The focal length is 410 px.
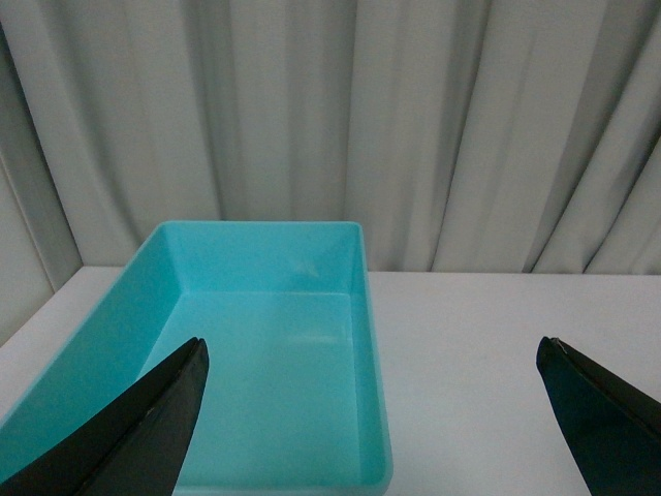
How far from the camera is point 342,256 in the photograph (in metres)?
0.501

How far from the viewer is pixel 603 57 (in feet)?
1.392

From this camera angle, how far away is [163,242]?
1.581 feet

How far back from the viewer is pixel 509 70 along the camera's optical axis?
0.415 m

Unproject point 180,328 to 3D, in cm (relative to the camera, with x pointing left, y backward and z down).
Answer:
(17.3, -47.5, 8.6)

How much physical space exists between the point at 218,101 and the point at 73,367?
0.306m

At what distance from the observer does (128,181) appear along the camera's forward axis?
517 millimetres

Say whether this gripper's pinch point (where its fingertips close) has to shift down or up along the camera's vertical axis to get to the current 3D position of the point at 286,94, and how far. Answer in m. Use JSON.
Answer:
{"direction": "up", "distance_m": 0.194}

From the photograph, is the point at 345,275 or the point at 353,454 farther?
the point at 345,275

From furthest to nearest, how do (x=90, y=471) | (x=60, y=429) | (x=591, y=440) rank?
(x=60, y=429), (x=591, y=440), (x=90, y=471)

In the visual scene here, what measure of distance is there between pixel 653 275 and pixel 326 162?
0.496 m

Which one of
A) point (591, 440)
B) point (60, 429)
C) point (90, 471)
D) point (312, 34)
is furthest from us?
point (312, 34)

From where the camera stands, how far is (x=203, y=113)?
45.7 cm

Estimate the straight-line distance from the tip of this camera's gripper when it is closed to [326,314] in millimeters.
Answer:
400

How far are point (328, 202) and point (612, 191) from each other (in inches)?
13.81

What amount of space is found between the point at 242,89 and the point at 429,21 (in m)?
0.203

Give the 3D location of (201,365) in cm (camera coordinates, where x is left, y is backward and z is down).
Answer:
(3.0, -9.7, 2.6)

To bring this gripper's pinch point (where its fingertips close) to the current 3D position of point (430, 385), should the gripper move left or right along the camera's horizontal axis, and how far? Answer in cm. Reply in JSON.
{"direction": "right", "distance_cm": 9.1}

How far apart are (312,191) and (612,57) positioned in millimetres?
354

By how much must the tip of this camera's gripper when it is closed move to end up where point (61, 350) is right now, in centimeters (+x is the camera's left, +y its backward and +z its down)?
(20.9, -20.2, 5.1)

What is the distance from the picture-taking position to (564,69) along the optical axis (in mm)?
413

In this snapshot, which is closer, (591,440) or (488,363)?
(591,440)

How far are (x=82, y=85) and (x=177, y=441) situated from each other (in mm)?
487

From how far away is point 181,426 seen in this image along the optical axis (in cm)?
8.6

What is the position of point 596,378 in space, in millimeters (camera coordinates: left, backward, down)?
(-54, -83, 25)

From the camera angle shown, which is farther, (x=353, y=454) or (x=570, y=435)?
(x=353, y=454)

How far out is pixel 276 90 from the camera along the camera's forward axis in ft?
1.449
